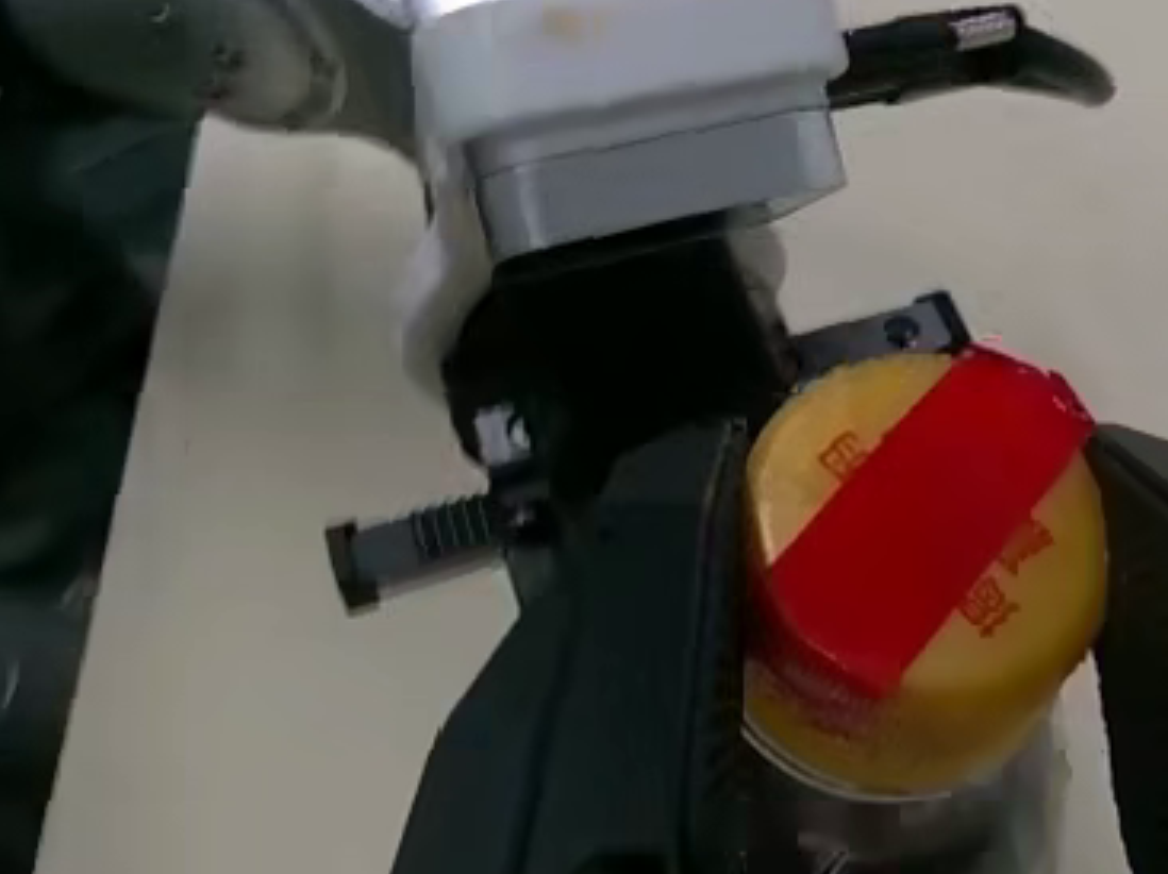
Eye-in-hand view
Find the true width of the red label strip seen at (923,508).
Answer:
1.1 centimetres
